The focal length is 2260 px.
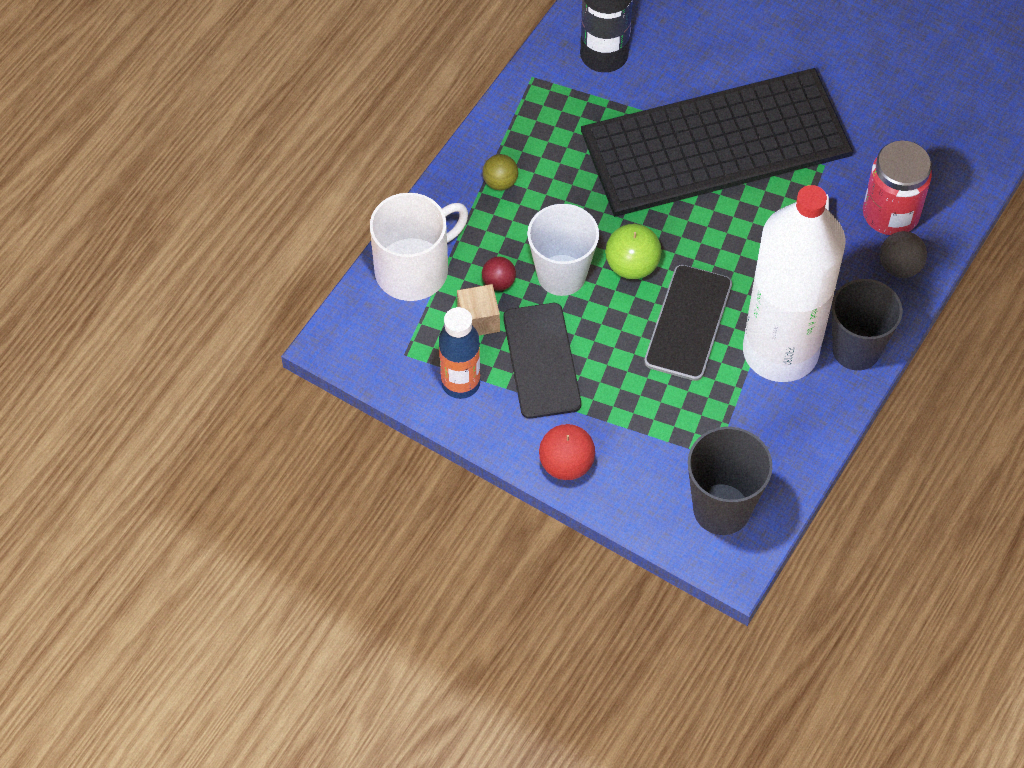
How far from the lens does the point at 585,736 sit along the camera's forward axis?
318.8cm

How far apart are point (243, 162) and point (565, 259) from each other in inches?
45.46

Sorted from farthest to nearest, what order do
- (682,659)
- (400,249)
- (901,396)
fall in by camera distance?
(901,396) → (682,659) → (400,249)

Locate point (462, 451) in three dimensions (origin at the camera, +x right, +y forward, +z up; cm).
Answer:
(-5.5, 252.7, -7.5)

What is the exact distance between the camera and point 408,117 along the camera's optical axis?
12.163ft

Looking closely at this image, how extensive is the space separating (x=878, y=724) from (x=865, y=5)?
102.6 cm

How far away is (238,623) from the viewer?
128.83 inches

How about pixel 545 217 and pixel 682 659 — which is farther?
pixel 682 659

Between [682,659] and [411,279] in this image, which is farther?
[682,659]

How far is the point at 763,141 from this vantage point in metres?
2.710

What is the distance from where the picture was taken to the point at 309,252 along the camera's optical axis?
3580mm

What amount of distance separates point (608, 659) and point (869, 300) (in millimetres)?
888

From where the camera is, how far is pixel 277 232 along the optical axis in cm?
359.9

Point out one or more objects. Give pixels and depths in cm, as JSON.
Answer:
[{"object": "cup", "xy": [562, 247], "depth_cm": 263.7}, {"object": "block", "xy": [481, 308], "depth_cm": 256.9}]

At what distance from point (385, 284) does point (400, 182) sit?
1055 mm

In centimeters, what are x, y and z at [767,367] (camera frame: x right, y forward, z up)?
(28.8, 255.0, 1.9)

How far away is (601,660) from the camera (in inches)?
127.71

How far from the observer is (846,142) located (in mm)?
2713
